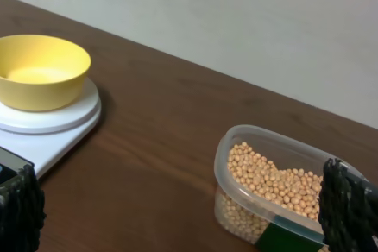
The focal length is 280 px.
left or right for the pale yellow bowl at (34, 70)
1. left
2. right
1
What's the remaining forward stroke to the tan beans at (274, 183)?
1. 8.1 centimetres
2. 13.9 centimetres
2
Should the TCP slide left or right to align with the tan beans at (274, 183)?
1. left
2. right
2
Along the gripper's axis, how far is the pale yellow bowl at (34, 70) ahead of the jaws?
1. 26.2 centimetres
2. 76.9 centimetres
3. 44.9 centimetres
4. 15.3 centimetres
1
